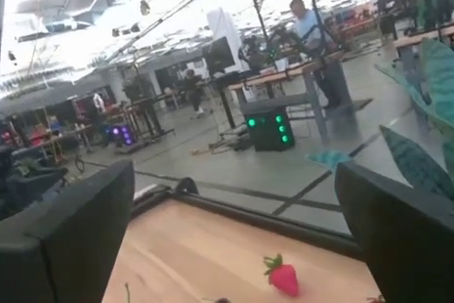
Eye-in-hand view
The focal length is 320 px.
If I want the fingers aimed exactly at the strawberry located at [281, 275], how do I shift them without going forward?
2.9 inches right and 9.4 inches down, roughly.

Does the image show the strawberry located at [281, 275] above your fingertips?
No.

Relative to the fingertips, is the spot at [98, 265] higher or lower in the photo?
In the photo, the spot at [98, 265] appears lower than the fingertips.

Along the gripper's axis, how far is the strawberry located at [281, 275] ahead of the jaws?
Roughly 7.6 inches ahead of the tips.

